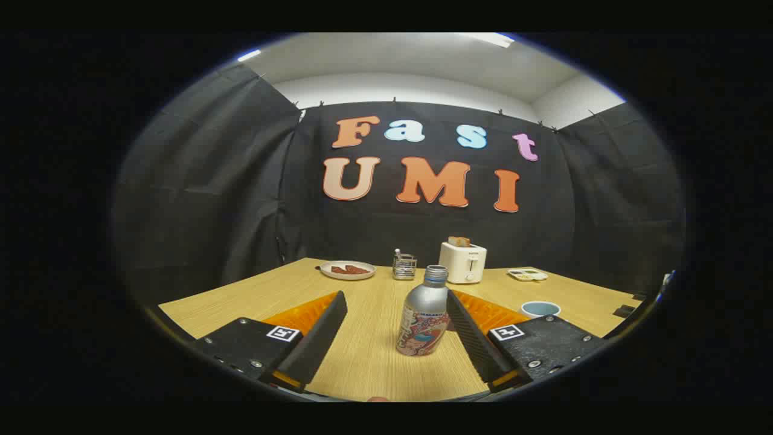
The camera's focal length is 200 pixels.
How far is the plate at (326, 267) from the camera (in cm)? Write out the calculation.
True span ≈ 20.9 cm
Opposite edges: (319, 269), (375, 271)
Apparent span = √((375 - 319)² + (271 - 269)²) = 56 px
Distance from the camera = focal length × true span / apparent span = 200 × 20.9 / 56 = 74.6 cm
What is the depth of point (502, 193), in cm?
81.4
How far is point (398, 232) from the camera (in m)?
0.87
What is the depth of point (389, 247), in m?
0.88
